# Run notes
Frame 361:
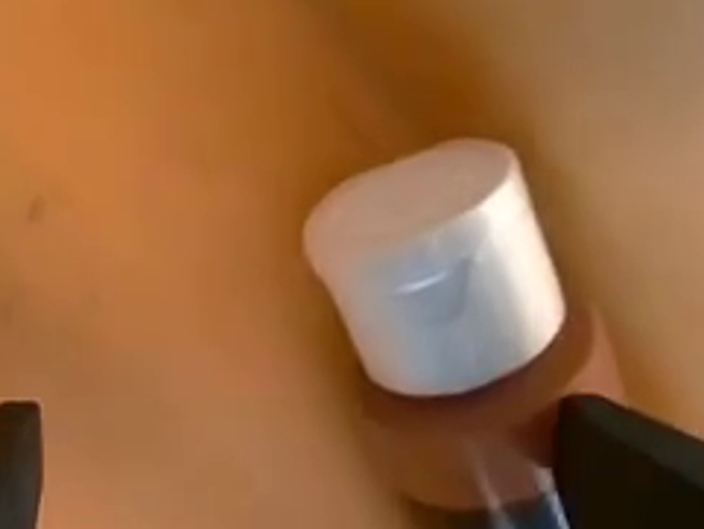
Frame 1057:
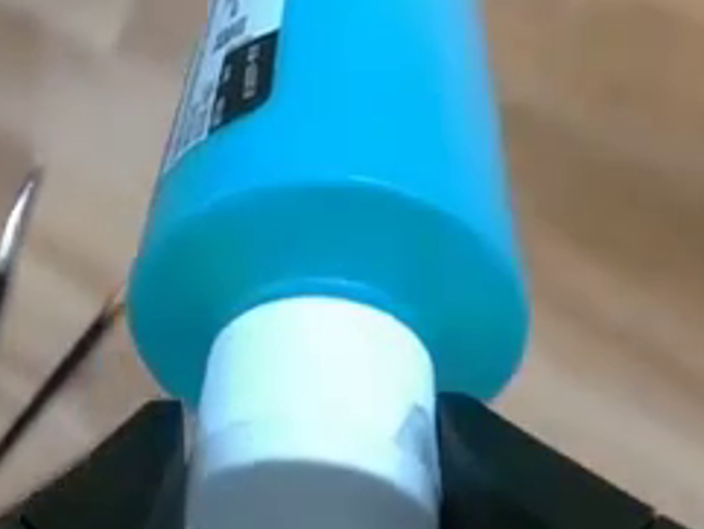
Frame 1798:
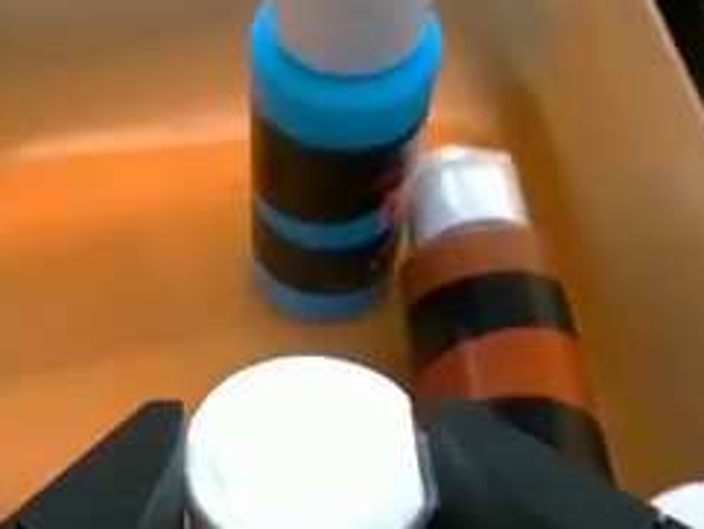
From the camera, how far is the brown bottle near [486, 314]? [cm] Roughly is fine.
about 19 cm
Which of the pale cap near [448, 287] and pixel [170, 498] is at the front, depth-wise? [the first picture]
the pale cap near [448, 287]
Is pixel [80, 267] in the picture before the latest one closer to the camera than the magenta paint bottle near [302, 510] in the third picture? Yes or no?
no
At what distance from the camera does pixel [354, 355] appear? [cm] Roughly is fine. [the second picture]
about 10 cm
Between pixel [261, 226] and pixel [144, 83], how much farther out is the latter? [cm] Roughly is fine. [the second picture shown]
about 23 cm
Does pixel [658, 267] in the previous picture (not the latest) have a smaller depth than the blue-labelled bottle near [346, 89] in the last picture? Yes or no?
no
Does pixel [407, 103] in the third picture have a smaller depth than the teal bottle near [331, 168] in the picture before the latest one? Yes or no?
no
